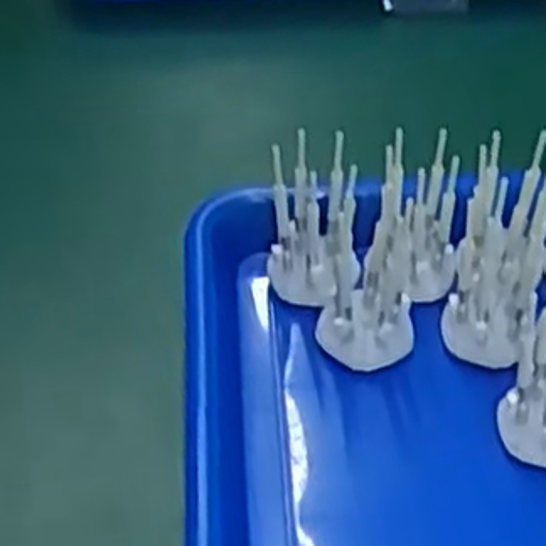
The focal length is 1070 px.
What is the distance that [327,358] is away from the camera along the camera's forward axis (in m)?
0.445

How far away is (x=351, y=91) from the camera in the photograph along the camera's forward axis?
656 mm

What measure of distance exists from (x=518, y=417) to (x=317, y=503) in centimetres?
8.1

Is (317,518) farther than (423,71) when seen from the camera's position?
No

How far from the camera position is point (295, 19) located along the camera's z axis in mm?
673

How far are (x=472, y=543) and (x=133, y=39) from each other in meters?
0.394

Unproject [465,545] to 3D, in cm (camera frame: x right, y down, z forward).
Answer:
(6.9, 9.7, 38.3)

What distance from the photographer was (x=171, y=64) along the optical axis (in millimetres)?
640

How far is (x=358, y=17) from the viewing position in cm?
67.6

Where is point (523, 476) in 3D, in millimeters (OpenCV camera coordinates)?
(94, 76, 398)

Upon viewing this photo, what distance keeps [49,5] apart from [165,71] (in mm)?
90

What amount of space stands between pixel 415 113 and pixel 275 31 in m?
0.102

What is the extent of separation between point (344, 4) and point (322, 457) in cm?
35.9

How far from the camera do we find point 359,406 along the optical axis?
43.3cm

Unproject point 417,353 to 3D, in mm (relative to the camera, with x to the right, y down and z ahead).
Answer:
(59, 33, 439)

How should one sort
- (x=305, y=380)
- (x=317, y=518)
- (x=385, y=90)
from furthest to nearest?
(x=385, y=90), (x=305, y=380), (x=317, y=518)

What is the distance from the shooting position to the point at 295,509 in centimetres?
39.1

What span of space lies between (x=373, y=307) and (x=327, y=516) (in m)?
0.091

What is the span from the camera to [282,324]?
1.521 ft

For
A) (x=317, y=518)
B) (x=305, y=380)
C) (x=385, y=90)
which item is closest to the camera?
(x=317, y=518)

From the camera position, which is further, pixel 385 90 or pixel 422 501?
pixel 385 90

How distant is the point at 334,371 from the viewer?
17.39 inches
